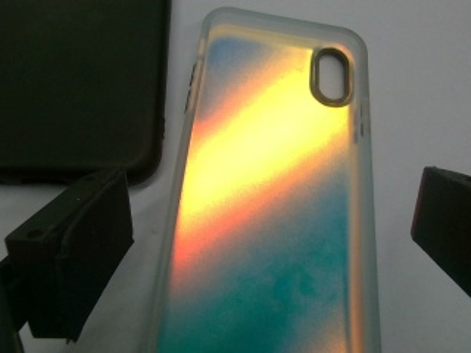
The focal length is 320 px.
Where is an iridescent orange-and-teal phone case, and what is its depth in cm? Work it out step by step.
Position in the image: (273, 221)
Opposite edges: (174, 180), (371, 180)
Apparent span = 371 - 174 = 197 px
Real span ~ 8.0 cm
Distance = focal length * real span / apparent span = 320 * 8.0 / 197 = 13.0 cm
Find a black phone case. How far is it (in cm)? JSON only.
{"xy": [52, 81], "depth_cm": 11.7}
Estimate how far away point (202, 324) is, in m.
0.10
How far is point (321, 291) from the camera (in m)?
0.11
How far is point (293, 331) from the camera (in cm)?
10.6
